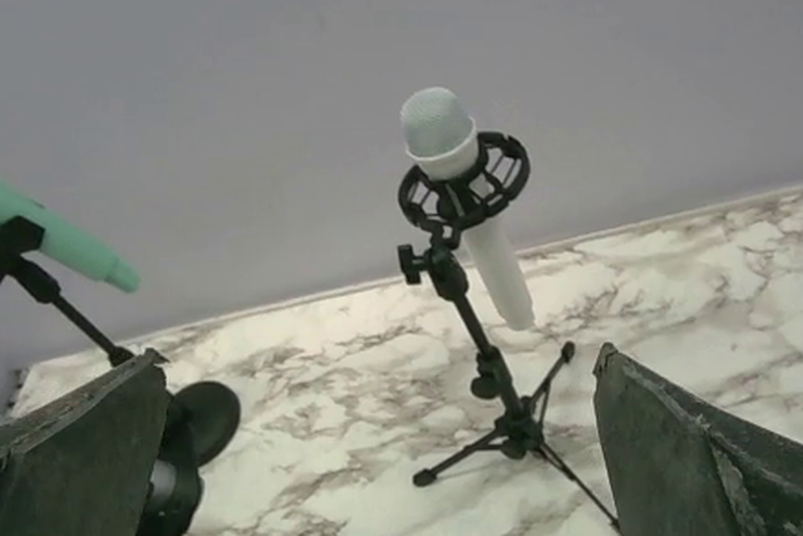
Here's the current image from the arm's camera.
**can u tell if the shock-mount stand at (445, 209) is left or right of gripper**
Right, that's it.

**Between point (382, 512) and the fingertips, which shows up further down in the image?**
Point (382, 512) is further down in the image.

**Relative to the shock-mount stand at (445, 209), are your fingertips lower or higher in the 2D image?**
The fingertips are lower in the 2D image.

